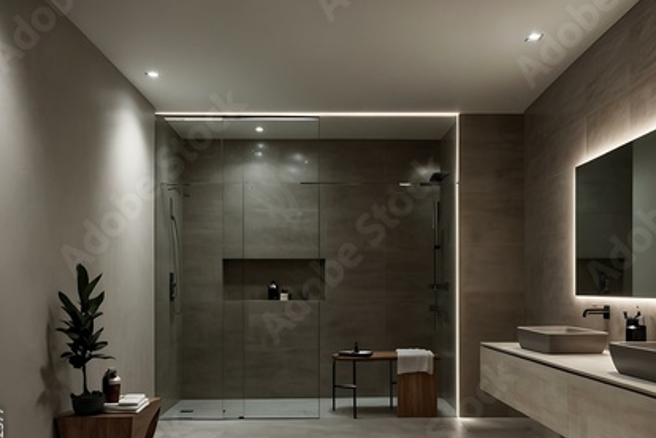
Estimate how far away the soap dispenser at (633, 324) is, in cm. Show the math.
Edge pixels: (636, 309), (636, 341)
Physical size ≈ 16.9 cm
Size in the image = 341 − 309 = 32 px
Focal length ≈ 620 px
Depth = focal length × physical size ÷ size in the image = 620 × 16.9 ÷ 32 = 327.4 cm
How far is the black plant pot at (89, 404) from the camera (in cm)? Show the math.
Edge pixels: (71, 402), (105, 402)
Physical size ≈ 18.8 cm
Size in the image = 105 − 71 = 34 px
Depth = focal length × physical size ÷ size in the image = 620 × 18.8 ÷ 34 = 342.8 cm
